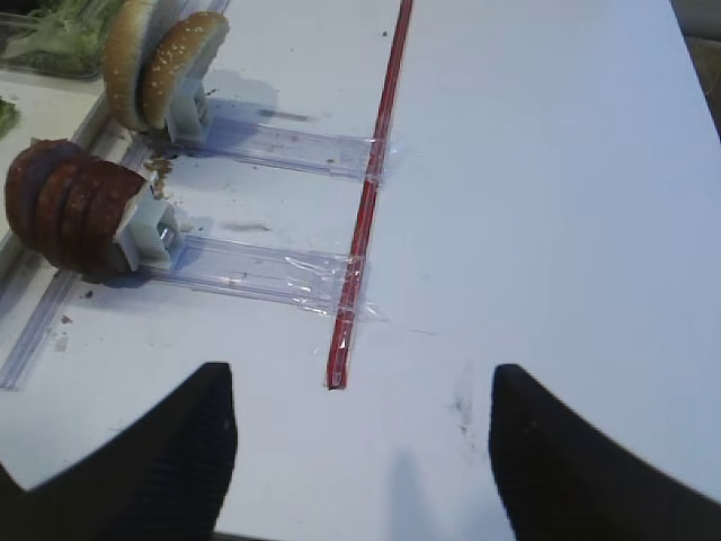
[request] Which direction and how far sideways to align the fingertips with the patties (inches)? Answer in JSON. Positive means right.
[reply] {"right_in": -6}
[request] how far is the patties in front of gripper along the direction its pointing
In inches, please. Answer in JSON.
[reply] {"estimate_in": 7}
